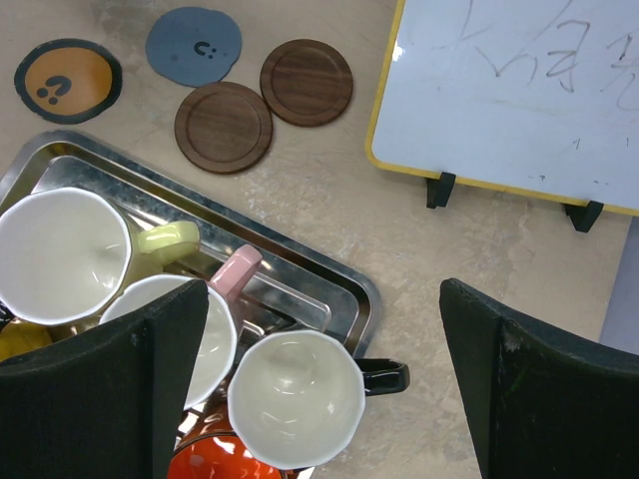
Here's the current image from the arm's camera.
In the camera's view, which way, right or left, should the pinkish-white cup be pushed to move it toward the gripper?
Right

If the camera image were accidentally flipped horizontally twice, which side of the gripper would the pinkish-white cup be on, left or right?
Left

